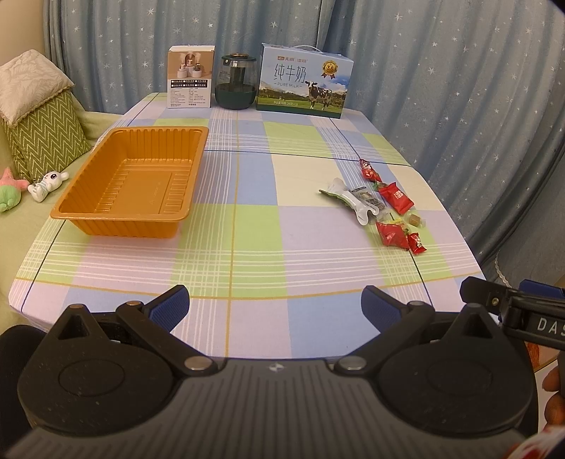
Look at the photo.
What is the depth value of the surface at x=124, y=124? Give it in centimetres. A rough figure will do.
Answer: roughly 60 cm
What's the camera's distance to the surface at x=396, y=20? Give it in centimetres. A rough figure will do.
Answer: roughly 67 cm
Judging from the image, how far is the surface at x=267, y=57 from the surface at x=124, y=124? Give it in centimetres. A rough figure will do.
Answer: roughly 44 cm
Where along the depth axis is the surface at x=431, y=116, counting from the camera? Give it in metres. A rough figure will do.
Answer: roughly 0.87 m
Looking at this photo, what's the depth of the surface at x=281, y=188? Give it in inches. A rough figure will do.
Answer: roughly 19 in
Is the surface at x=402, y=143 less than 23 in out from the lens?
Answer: no
